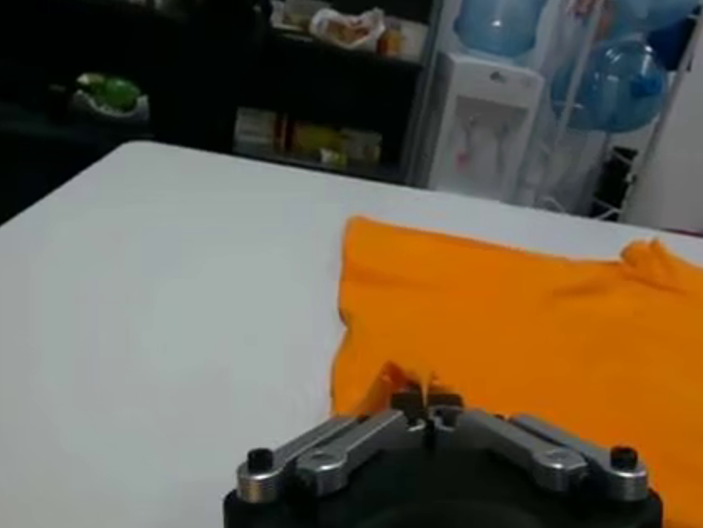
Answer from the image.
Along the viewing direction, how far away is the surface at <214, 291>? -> Roughly 428 mm from the viewpoint.
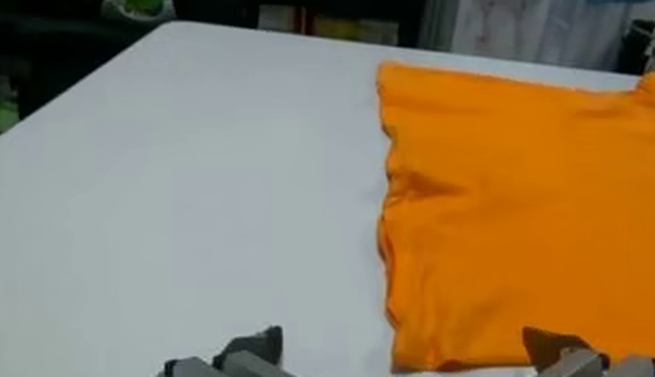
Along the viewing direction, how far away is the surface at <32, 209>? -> Roughly 311 mm from the viewpoint.
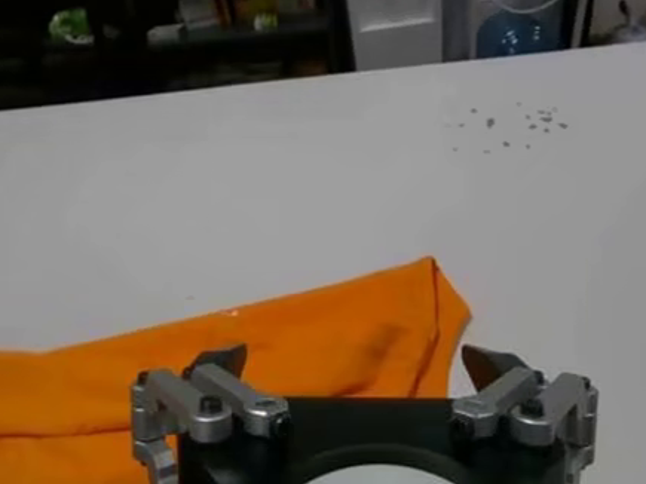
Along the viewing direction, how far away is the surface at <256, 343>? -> Roughly 351 mm from the viewpoint.
